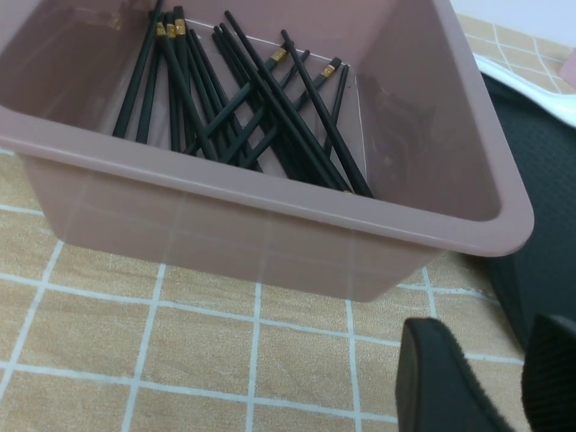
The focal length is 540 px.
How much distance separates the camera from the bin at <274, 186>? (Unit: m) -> about 0.184 meters
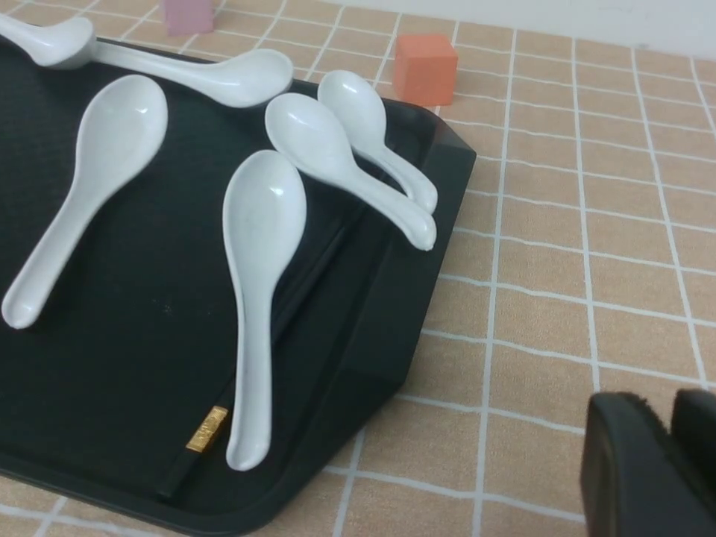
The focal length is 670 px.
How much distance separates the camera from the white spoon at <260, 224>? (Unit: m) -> about 0.323 meters
